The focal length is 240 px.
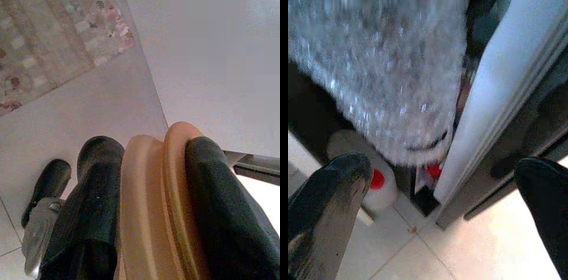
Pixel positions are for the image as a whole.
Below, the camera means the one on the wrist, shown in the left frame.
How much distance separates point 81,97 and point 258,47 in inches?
17.23

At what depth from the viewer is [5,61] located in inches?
22.43

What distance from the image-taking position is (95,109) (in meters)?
0.63

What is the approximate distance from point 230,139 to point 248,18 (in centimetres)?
20.6

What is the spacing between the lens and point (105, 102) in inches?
25.03

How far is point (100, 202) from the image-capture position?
6.2 cm

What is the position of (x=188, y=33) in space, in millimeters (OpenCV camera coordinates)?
(87, -193, 429)

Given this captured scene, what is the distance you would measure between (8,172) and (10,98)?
7.39 inches

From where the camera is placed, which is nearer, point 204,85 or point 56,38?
point 204,85

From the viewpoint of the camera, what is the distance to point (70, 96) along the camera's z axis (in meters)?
0.61

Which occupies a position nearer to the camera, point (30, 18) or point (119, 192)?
point (119, 192)

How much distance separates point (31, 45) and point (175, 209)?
0.64m

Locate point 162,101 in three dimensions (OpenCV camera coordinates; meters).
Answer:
(0.063, -0.109, 0.667)

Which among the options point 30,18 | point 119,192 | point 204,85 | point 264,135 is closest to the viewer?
point 119,192

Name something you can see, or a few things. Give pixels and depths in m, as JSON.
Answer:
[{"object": "orange-lidded container", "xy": [160, 198], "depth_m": 0.069}, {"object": "patterned mat", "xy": [23, 53], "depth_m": 0.578}]

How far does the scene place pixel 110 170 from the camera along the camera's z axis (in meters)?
0.07

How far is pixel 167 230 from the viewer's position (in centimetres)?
6.3

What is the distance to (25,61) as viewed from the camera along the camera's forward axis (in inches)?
22.86
